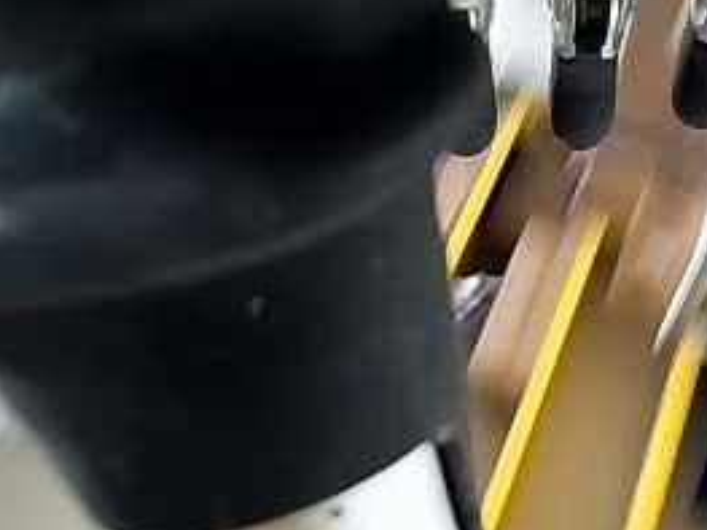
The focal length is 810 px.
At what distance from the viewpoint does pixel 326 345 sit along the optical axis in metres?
0.08

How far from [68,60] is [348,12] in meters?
0.02

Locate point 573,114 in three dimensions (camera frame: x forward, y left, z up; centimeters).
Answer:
(18.6, -5.2, 3.6)

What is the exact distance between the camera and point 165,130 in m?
0.07

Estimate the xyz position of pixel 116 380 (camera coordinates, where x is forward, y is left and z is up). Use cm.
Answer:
(8.5, 2.2, -1.1)

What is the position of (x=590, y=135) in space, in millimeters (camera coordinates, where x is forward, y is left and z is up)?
(190, -57, 32)

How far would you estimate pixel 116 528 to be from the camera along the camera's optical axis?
0.320ft

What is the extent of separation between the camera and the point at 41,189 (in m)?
0.07

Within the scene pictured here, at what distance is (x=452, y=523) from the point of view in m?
0.11

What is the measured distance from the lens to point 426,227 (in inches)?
3.40

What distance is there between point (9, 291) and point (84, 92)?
0.02 m

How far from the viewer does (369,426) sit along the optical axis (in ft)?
0.29

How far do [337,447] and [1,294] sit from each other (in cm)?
3.5

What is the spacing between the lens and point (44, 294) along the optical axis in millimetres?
75

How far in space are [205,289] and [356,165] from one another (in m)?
0.02

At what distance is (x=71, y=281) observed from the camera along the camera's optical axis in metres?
0.07
